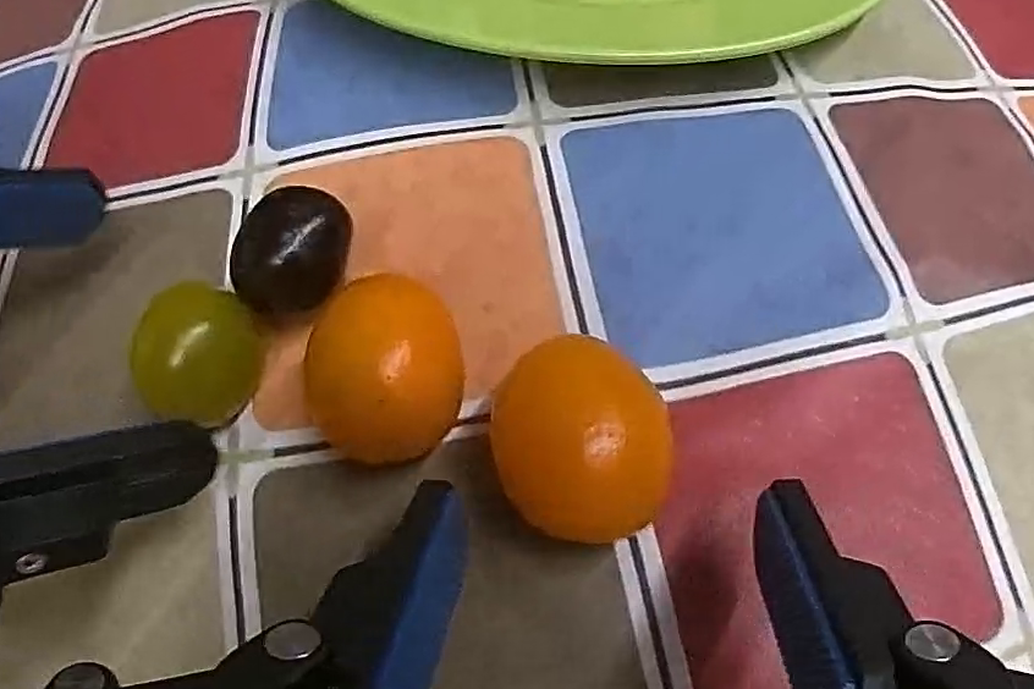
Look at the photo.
If the photo were cut along a vertical line running between the dark fruit located at (290,249) and the orange located at (582,436), which piece would hold the dark fruit located at (290,249), the right or left one? left
Someone meant to say 'the right one' of the orange located at (582,436) and the dark fruit located at (290,249), as the camera sees them, but said 'the left one' by mistake. Which did they intend, the dark fruit located at (290,249) or the orange located at (582,436)? the orange
